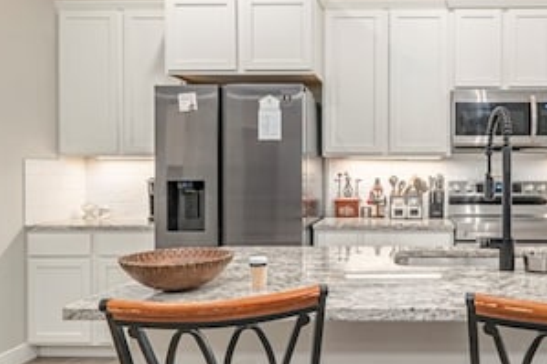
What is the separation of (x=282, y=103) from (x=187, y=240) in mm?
1078

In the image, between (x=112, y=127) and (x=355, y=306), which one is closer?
(x=355, y=306)

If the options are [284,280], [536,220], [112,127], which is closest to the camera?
[284,280]

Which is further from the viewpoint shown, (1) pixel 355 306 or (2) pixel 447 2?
(2) pixel 447 2

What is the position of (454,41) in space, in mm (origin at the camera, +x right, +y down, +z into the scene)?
(1311, -1020, 3872)

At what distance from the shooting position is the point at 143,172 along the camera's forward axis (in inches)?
186

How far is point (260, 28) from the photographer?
155 inches

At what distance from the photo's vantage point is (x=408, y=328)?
5.24ft

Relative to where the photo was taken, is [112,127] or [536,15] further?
[112,127]

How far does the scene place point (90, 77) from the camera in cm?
450

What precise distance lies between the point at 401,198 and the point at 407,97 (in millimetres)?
754

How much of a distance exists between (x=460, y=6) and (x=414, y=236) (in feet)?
5.53

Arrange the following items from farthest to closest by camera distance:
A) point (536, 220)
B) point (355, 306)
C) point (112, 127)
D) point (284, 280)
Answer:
point (112, 127) > point (536, 220) > point (284, 280) > point (355, 306)

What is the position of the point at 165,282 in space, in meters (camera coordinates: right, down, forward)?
(-0.28, 0.27, 1.61)

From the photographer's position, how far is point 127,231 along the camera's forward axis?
13.4ft

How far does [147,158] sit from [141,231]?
2.65 feet

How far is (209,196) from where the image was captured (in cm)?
376

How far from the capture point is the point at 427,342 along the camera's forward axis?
5.19 ft

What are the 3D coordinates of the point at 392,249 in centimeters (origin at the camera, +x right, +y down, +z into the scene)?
(50, 28, 229)

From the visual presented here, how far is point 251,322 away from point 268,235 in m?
2.51

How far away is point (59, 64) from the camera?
14.9 feet

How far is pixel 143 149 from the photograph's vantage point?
441 centimetres

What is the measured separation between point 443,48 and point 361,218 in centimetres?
140
